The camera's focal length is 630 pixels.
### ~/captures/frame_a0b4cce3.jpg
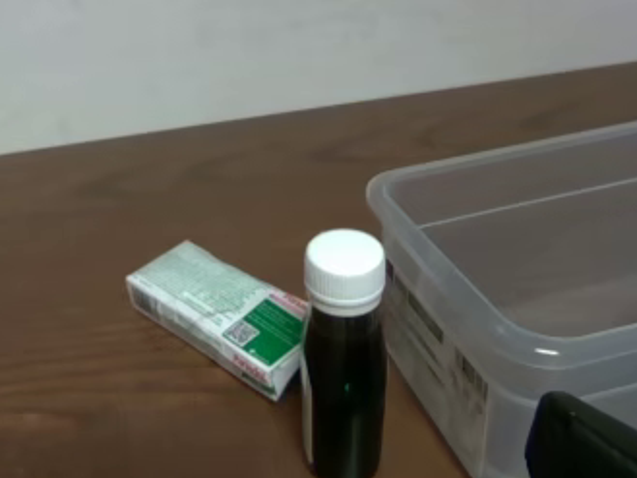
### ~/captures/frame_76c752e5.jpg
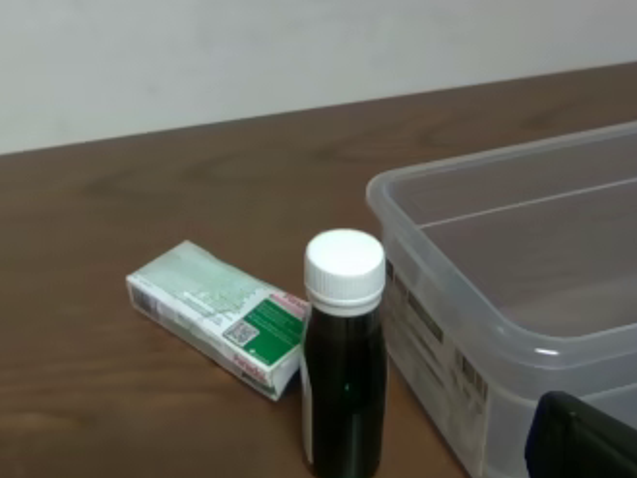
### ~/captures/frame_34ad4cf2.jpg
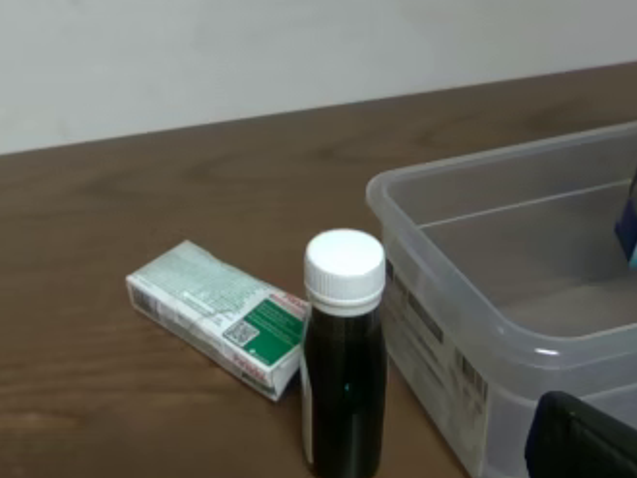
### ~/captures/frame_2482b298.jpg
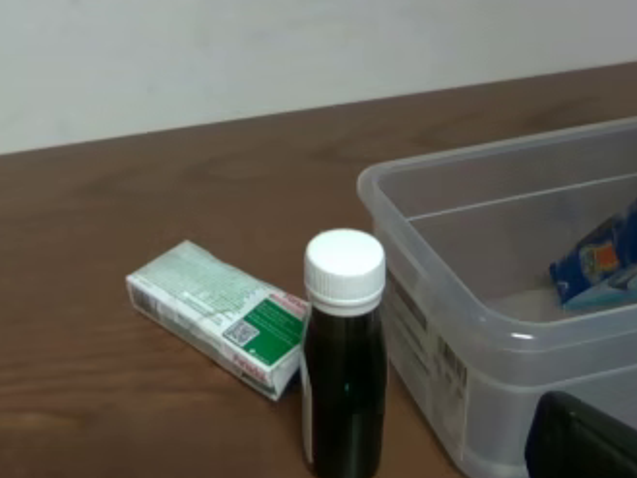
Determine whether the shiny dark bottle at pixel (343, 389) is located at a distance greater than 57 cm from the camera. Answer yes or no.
no
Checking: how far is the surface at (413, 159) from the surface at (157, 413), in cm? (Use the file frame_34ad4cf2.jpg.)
31.7
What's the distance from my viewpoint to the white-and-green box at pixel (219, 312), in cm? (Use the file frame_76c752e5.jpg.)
33.3
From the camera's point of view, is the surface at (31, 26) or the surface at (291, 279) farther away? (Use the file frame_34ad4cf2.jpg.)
surface at (31, 26)
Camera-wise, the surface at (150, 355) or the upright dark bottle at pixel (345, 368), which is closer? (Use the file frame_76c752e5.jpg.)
upright dark bottle at pixel (345, 368)
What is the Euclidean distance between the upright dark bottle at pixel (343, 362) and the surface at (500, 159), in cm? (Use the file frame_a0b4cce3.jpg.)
14.9
